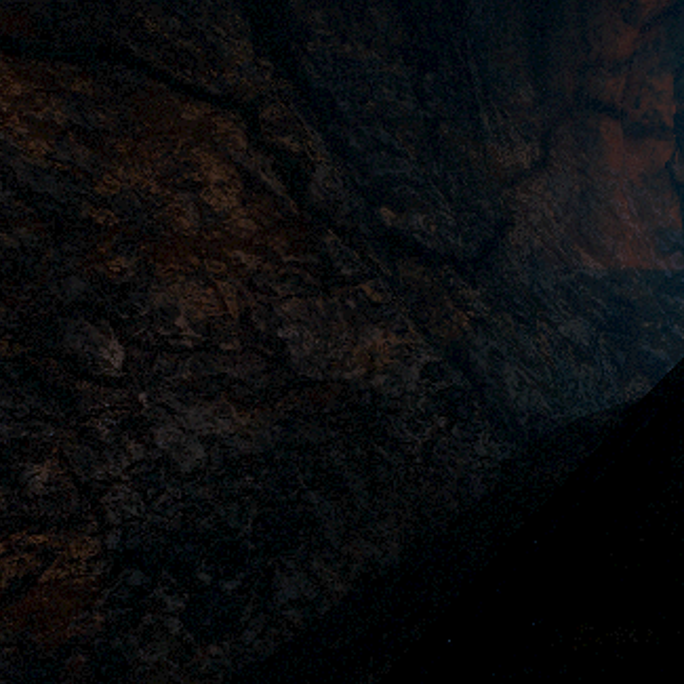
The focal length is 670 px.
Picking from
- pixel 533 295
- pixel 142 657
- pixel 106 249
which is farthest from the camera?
pixel 533 295

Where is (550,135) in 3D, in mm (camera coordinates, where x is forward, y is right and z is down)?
(6599, 2066, -2033)

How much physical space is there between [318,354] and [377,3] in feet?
10.8

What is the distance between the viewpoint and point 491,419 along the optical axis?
12.1ft

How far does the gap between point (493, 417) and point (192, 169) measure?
2.19 meters

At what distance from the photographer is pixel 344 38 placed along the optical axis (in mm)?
5298

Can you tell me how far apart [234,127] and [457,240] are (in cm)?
181

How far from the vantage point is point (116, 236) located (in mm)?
3465

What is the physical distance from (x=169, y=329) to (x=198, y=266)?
387mm

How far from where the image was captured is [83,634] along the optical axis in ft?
9.48

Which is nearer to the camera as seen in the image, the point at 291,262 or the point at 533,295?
the point at 291,262

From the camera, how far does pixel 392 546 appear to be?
3.28 meters

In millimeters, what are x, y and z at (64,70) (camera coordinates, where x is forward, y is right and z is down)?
(3536, -1416, -1392)

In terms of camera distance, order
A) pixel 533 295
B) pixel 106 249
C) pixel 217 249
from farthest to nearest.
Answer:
pixel 533 295 > pixel 217 249 > pixel 106 249

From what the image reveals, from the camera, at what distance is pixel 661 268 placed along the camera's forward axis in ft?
23.1

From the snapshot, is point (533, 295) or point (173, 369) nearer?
point (173, 369)

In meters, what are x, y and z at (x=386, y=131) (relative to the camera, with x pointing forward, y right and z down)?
(4.98, 0.34, -1.55)

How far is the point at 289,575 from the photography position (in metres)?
3.21

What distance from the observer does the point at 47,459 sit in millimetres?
3041

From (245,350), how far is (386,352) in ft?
2.54

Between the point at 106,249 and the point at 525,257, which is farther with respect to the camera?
the point at 525,257

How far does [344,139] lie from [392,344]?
1.81 meters

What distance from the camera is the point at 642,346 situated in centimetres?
662
